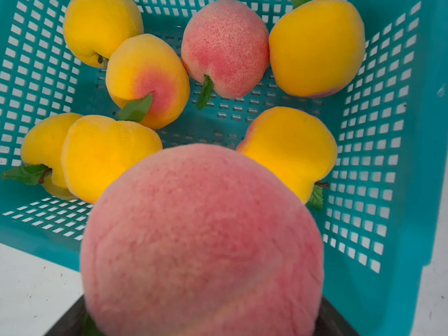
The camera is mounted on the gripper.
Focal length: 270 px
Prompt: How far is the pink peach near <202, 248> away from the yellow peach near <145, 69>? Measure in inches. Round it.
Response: Approx. 8 in.

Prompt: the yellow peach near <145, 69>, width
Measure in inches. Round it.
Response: Approx. 3 in.

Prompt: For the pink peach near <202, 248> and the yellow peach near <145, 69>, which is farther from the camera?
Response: The yellow peach.

